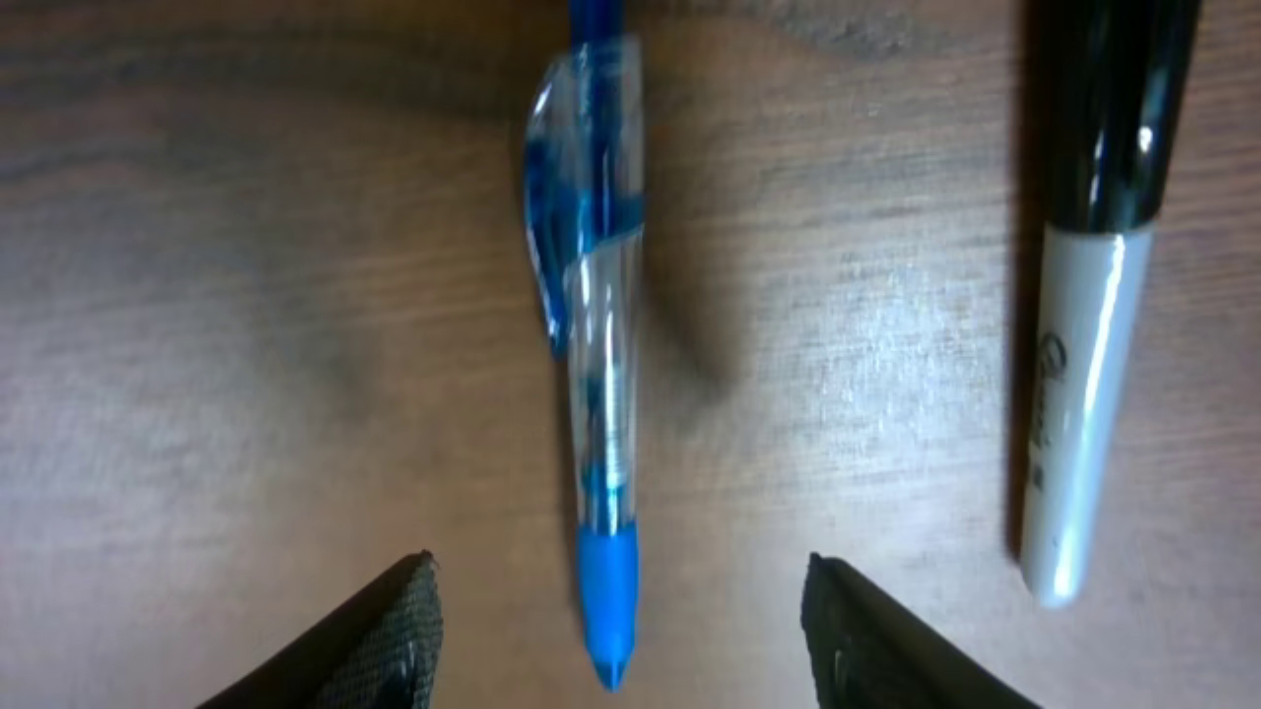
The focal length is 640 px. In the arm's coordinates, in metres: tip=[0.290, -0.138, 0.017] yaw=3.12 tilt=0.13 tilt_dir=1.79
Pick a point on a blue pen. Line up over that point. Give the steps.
Blue pen: pixel (584, 130)
Where the gripper would land: (621, 500)
Gap right in the image: about -0.004 m
Gap up in the image: about 0.061 m
Image right, in the arm's axes = (cos(yaw), sin(yaw)) = (cos(3.12), sin(3.12)) = (-1.000, 0.022)
Image up, in the arm's axes = (-sin(yaw), cos(yaw)) = (-0.022, -1.000)
Move = gap right * image right + gap up * image up = -0.004 * (-1.000, 0.022) + 0.061 * (-0.022, -1.000) = (0.003, -0.061) m
Target = tip + move = (0.290, -0.138) + (0.003, -0.061) = (0.293, -0.199) m
Distance to move = sqrt(0.003^2 + (-0.061)^2) = 0.061 m
Lined up before moving (within 0.02 m)? 0.061 >= 0.02, so no
